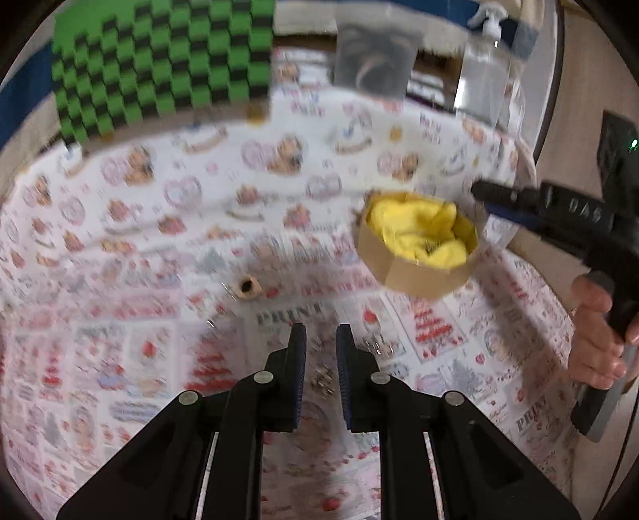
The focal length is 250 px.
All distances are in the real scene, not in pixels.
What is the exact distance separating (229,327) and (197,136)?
0.152 m

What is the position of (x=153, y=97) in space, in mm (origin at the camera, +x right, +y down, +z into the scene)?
(-111, -114, 107)

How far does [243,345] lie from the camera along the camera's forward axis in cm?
16.4

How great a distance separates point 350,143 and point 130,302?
0.807 feet

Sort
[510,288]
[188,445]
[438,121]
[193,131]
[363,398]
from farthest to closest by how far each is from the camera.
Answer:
[510,288]
[438,121]
[193,131]
[363,398]
[188,445]

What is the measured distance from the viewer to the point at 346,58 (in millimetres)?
173

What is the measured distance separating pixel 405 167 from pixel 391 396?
0.237m

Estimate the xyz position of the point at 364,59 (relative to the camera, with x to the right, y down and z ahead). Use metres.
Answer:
(0.043, -0.191, 0.163)

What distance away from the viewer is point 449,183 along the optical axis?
25.9 centimetres

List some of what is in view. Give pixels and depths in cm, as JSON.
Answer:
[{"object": "gold octagonal box", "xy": [415, 276], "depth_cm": 19.4}]

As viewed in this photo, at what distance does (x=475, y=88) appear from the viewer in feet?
0.708

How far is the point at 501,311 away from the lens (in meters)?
0.199

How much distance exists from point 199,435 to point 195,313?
0.447 ft

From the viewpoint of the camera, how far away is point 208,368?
0.485 ft

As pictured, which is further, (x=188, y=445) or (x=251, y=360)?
(x=251, y=360)

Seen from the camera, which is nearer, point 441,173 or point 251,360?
point 251,360

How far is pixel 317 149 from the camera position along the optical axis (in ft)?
0.655

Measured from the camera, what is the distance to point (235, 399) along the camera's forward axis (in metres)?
0.066
